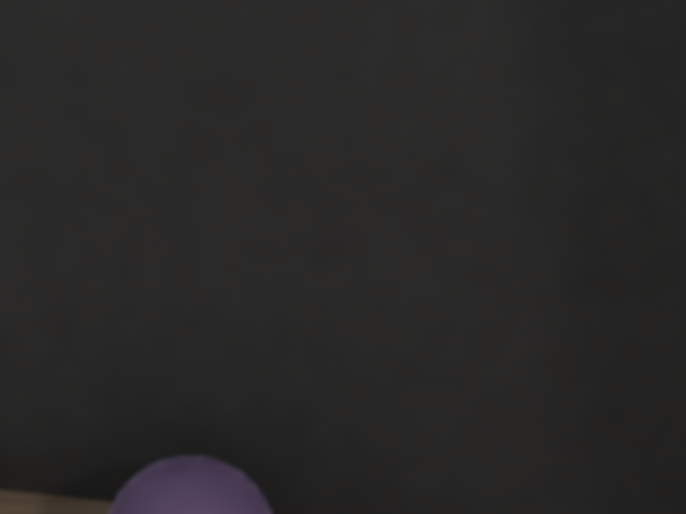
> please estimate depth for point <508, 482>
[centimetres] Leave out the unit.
74.9
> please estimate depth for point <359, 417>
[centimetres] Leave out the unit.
74.8
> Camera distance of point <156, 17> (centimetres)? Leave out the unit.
66.7
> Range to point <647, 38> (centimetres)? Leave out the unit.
62.8
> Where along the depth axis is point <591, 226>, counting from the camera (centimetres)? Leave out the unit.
67.4
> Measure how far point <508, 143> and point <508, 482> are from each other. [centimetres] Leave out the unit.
15.6
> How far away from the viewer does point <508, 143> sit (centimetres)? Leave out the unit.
66.2
